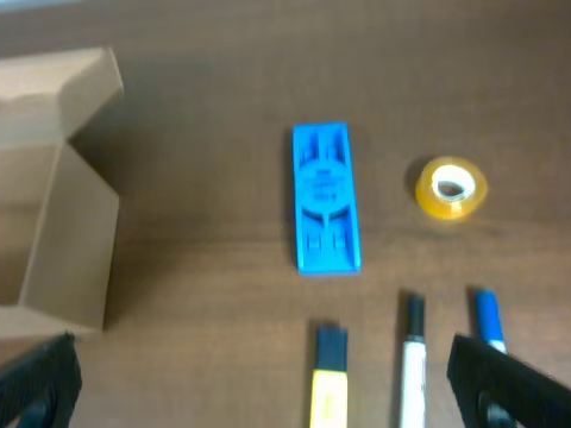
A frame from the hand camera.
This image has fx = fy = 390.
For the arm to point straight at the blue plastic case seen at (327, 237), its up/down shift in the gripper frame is 89mm down.
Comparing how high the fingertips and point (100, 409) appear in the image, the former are higher.
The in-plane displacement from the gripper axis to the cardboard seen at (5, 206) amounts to 269mm left and 85mm down.
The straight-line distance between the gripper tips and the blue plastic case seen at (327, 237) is 250mm.
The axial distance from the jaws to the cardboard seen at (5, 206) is 284mm.
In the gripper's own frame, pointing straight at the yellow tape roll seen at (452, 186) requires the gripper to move down.
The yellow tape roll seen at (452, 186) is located 313mm from the end effector's fingertips.
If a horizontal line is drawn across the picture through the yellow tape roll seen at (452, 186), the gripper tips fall below it.
